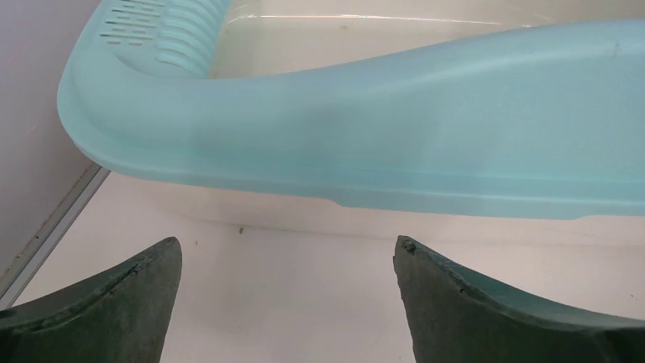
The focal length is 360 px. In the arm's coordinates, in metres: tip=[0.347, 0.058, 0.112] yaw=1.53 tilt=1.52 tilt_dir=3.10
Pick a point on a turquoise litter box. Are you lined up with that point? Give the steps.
Turquoise litter box: pixel (485, 125)
Where the gripper would land if lowered vertically: (291, 326)
Offset right in the picture ≈ 0.086 m
Offset up in the picture ≈ 0.044 m
Picture right, in the arm's axes = (cos(yaw), sin(yaw)) = (cos(1.53), sin(1.53)) = (0.041, 0.999)
Picture up, in the arm's axes = (-sin(yaw), cos(yaw)) = (-0.999, 0.041)
Move = offset right * picture right + offset up * picture up = 0.086 * (0.041, 0.999) + 0.044 * (-0.999, 0.041) = (-0.040, 0.088) m
New position = tip + move = (0.347, 0.058) + (-0.040, 0.088) = (0.307, 0.146) m
Length of the move = sqrt((-0.040)^2 + 0.088^2) = 0.097 m
Lined up (within 0.02 m)? 0.097 >= 0.02, so no
